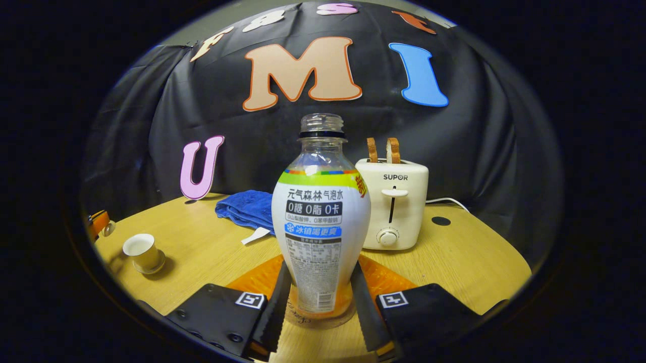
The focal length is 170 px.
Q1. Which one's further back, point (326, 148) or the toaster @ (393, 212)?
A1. the toaster @ (393, 212)

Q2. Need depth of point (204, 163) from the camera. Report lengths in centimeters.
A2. 57.8 centimeters

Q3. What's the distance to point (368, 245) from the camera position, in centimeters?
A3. 26.2 centimeters

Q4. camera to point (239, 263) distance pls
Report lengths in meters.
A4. 0.218 meters

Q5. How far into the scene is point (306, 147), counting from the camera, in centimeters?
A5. 9.1 centimeters

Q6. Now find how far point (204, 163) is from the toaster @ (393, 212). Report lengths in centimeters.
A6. 74.6 centimeters

